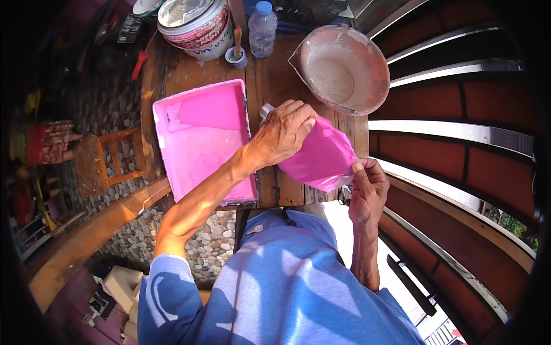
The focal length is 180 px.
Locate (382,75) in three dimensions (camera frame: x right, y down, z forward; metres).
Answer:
(0.280, -0.269, 0.350)

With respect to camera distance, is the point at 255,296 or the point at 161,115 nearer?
the point at 255,296

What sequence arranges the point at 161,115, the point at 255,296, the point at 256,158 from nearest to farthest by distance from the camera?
the point at 255,296 → the point at 256,158 → the point at 161,115

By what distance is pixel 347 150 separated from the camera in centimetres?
25.7

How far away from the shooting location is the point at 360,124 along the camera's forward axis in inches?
20.58

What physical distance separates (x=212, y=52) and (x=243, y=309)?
58.8 centimetres

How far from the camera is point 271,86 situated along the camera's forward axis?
1.599ft

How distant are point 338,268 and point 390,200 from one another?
154 millimetres

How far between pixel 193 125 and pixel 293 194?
1.254 feet

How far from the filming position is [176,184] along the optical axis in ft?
1.66

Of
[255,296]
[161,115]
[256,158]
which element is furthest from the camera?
[161,115]

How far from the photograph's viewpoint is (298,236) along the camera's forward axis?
35.2 centimetres

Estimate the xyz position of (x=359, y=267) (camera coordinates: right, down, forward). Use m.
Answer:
(0.165, 0.182, 0.291)

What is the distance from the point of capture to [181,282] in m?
0.18

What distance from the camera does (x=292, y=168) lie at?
0.42 meters

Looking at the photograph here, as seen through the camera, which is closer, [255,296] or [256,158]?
[255,296]

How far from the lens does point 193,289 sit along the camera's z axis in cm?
18.4

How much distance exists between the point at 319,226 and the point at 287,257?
0.23 m

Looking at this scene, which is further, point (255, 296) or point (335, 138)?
point (335, 138)

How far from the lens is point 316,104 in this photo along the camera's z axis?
1.622 ft

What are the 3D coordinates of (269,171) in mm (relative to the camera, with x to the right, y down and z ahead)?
(-23, -15, 547)

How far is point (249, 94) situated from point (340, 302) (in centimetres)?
54.6

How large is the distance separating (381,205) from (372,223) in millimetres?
31
